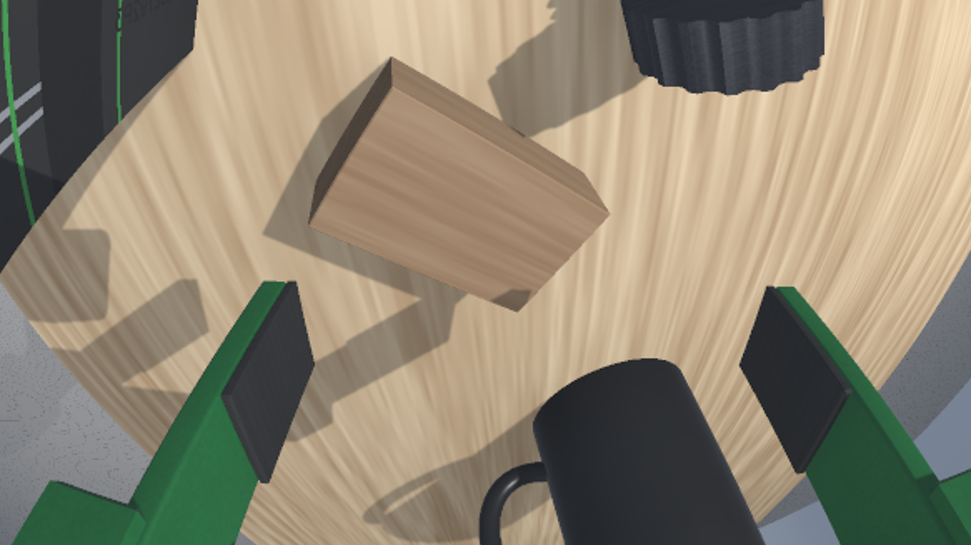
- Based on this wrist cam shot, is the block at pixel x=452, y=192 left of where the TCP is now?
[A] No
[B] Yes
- B
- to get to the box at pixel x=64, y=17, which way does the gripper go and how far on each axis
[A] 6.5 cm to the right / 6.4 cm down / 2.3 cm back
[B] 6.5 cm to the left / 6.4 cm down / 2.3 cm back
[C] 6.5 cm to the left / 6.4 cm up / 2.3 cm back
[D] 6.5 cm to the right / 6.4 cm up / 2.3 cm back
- C
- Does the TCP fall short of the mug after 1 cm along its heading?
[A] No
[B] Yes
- B
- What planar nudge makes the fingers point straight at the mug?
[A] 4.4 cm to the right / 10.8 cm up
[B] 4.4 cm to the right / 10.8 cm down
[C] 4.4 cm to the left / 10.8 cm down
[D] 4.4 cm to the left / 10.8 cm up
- B
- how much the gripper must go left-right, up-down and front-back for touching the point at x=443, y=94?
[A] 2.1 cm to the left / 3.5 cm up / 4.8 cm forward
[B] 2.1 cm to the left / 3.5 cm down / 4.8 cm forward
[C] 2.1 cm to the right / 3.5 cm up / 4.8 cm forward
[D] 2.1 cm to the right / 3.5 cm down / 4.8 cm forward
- A
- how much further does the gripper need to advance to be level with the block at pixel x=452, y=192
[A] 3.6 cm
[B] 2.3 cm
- A
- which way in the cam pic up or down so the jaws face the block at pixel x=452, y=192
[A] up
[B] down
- A
